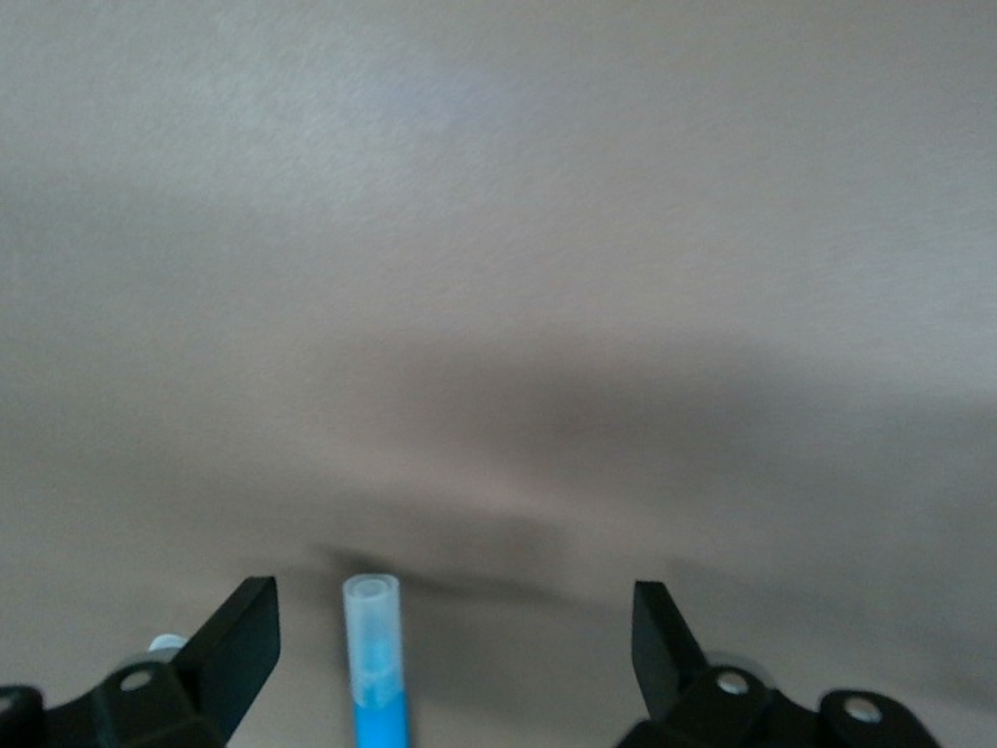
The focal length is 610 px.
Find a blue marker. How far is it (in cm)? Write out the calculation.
Location: (371, 599)
Opposite edges: (349, 663), (400, 660)
Apparent size = sqrt((400 - 349)^2 + (663 - 660)^2) = 51 px
True size: about 1.5 cm
Distance from the camera = focal length * true size / apparent size = 610 * 1.5 / 51 = 17.9 cm
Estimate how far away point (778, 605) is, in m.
0.174
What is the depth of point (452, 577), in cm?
17.5
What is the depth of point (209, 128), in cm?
15.4
